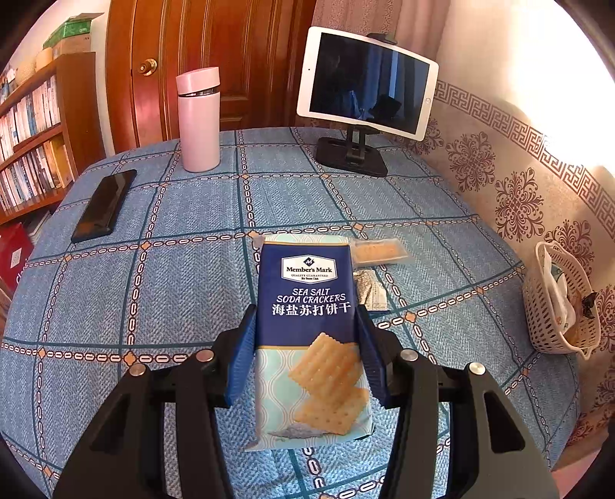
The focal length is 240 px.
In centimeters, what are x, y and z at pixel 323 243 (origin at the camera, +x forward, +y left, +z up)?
(13.6, -1.1, 0.5)

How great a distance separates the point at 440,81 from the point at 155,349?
632 millimetres

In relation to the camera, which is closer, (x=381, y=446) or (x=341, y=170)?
(x=381, y=446)

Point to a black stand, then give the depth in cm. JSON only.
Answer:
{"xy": [349, 157], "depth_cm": 39.3}

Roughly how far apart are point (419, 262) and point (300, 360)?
0.696 ft

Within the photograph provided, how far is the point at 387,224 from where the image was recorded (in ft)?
0.988

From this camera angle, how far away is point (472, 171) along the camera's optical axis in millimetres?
397

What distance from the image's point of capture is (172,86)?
0.625 metres

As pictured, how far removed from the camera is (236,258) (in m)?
0.227

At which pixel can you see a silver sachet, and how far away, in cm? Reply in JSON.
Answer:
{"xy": [369, 292], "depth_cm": 20.4}

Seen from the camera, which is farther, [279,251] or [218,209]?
[218,209]

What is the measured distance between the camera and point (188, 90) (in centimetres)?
23.5

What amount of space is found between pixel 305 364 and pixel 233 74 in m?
0.955

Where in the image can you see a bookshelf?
(31, 127)

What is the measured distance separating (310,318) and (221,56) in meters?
0.950

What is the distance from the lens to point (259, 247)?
242 mm

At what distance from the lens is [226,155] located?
0.379 metres

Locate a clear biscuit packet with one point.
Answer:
(379, 251)

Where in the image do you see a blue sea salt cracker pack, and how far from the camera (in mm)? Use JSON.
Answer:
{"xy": [308, 307], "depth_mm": 113}

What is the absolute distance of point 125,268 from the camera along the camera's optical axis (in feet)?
0.638

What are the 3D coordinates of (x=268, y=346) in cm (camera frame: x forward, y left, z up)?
(10.1, 1.7, -4.3)

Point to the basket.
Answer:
(553,307)

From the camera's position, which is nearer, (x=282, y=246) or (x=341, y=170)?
(x=282, y=246)
